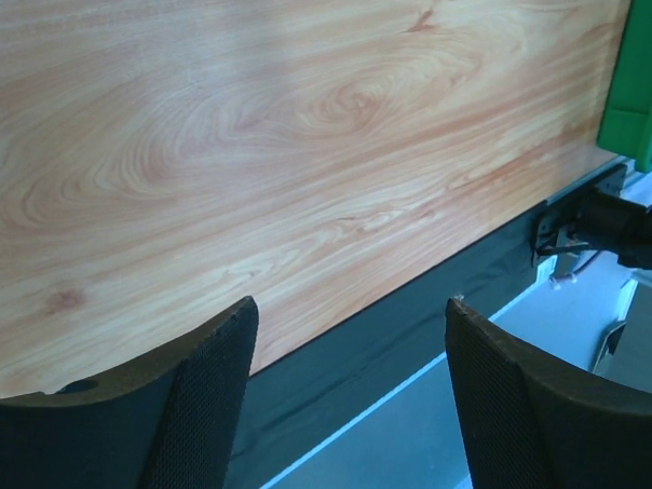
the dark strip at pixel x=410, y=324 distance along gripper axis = 0.125 m
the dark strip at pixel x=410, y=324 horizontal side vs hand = right
